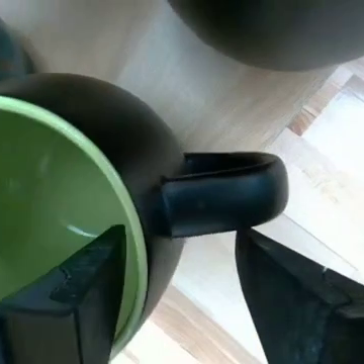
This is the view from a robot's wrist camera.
Q1. Relative to the claw's center line in the wrist camera, how far up or down is the handle at x=223, y=190? Reply in plain English.
A1. 0.025 m up in the wrist view.

Q2. Test item: indicate whether the green mug at x=7, y=203 is located left or right of the gripper. Reply in plain English.
A2. My answer: left.

Q3. L/R offset to the handle at x=223, y=190 from the tips? Reply in plain English.
A3. My estimate is 0.007 m to the right.

Q4. Tool tip moves 0.08 m along its heading. Still short of the green mug at x=7, y=203 afterwards? True or false?
A4. False.

